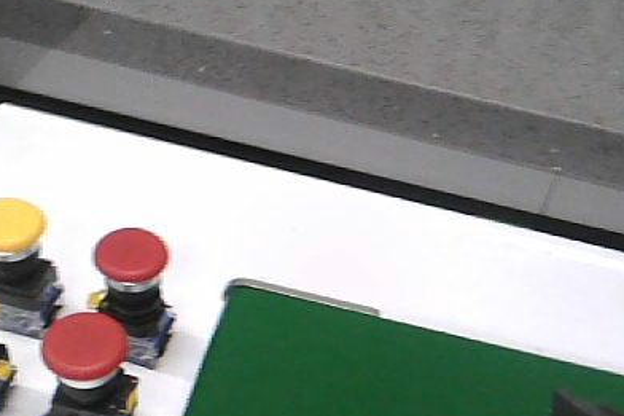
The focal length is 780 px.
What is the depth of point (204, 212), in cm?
53.6
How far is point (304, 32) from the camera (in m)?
0.535
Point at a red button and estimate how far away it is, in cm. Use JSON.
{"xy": [131, 255], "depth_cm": 39.5}
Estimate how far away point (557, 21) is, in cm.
59.8
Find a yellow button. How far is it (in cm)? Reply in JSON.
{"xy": [7, 225], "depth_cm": 39.8}
